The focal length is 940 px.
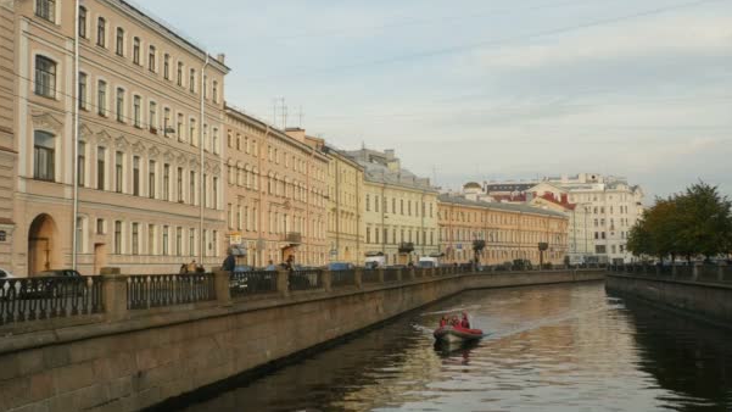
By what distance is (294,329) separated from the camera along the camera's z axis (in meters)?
33.5

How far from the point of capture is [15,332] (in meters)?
16.0

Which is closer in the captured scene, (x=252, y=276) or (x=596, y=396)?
(x=596, y=396)

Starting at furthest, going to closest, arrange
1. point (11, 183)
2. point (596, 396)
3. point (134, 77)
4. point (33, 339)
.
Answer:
1. point (134, 77)
2. point (11, 183)
3. point (596, 396)
4. point (33, 339)

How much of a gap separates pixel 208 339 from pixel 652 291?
5273 cm

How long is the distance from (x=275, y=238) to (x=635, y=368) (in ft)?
147

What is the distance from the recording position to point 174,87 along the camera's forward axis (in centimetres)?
5438

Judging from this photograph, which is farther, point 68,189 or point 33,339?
point 68,189

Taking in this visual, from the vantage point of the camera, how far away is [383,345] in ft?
130

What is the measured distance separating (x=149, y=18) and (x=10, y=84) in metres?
15.3

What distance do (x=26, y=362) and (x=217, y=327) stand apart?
9.91 m

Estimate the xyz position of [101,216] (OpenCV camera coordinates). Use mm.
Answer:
(-12524, 491, 44476)

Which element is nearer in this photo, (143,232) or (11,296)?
(11,296)

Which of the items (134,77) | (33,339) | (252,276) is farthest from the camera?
(134,77)

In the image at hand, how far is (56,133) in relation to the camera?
40255mm

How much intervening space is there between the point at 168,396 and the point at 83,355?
4.19m

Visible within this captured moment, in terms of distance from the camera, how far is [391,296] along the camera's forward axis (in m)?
54.2

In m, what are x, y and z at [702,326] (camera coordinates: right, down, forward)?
(17.33, 6.18, 48.44)

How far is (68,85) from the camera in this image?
41.0 meters

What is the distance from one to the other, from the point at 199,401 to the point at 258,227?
153 feet

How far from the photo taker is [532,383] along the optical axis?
2835 centimetres

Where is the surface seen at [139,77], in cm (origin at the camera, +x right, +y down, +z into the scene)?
(-1191, -676, 4935)

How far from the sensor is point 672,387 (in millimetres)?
27502
